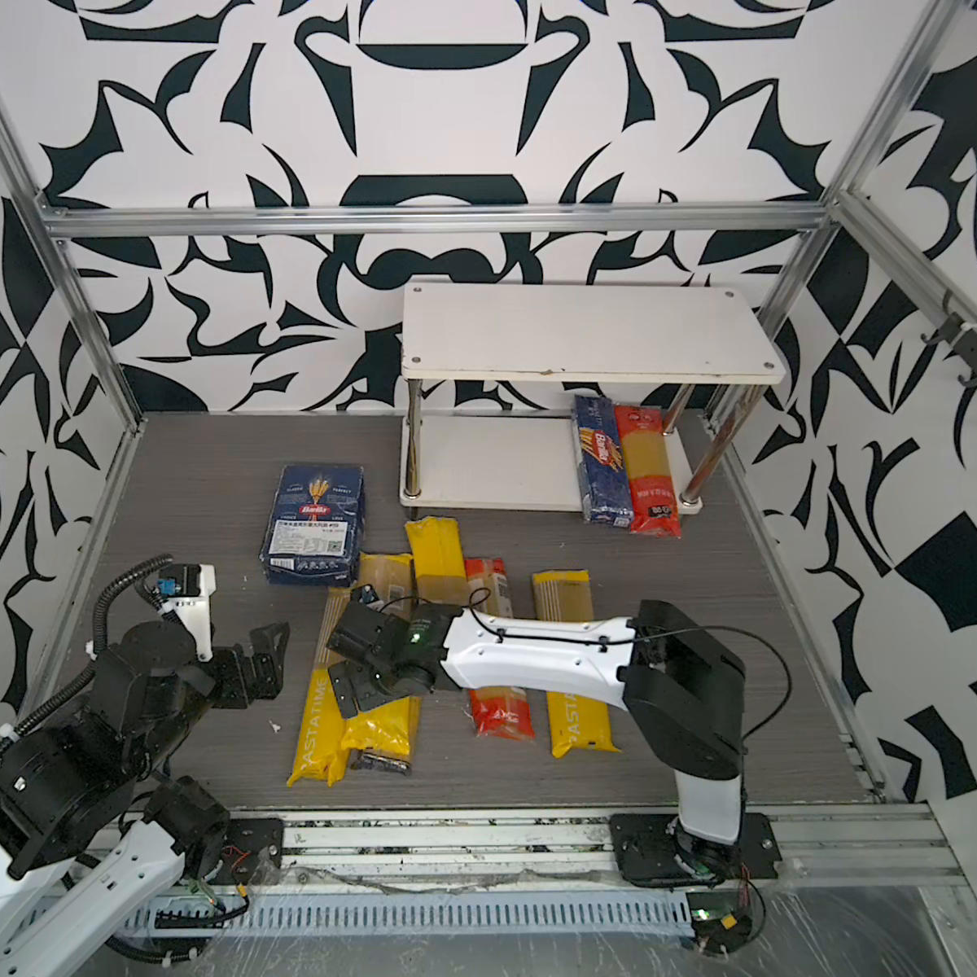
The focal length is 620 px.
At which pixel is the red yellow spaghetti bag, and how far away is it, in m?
(650, 492), 0.984 m
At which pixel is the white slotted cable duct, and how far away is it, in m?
(617, 917), 0.712 m
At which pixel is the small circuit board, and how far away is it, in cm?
(727, 917), 71.3 cm
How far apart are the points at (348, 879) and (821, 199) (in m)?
1.164
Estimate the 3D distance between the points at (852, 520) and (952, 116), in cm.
53.5
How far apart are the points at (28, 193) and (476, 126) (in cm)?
66.2
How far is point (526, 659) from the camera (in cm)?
54.1
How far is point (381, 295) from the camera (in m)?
1.073
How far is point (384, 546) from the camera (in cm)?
103.2
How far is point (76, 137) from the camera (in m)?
0.868
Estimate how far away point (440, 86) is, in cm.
82.5
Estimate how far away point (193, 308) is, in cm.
109.2
